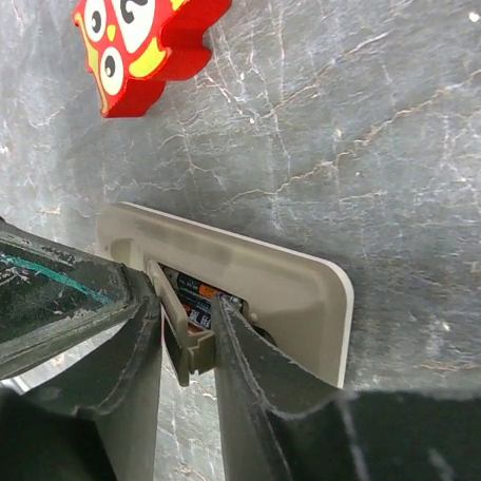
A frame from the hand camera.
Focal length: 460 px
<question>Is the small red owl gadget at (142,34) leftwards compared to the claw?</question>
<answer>Yep.</answer>
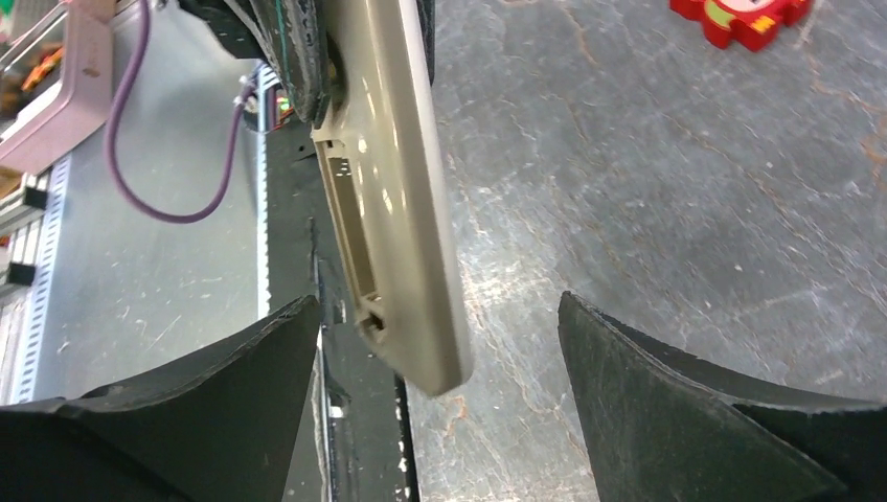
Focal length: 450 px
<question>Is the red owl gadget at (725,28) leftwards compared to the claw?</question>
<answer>Nope.</answer>
